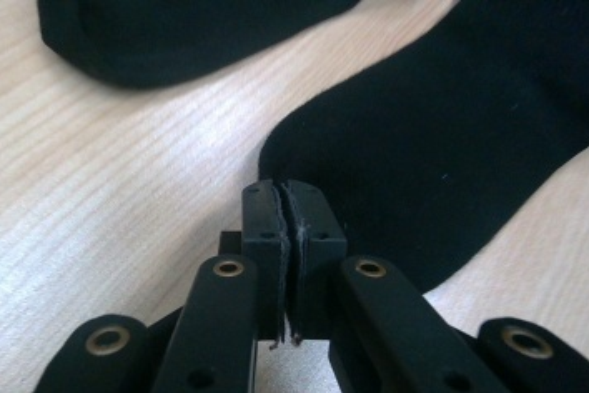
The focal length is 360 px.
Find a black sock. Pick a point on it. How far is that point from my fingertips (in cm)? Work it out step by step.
Where the fingertips would meet: at (275, 224), depth ≈ 11.4 cm
Black sock: at (430, 144), depth ≈ 13.8 cm
Ahead = object depth - fingertip depth = 13.8 - 11.4 = 2.4 cm
Right of the fingertips ≈ 6.1 cm
Down from the fingertips ≈ -2.9 cm
Straight-line distance = √(ahead² + right² + down²) = √(2.4² + 6.1² + (-2.9)²) = 7.2 cm
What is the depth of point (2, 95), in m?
0.125
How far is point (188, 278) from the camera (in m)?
0.108
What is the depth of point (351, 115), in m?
0.130
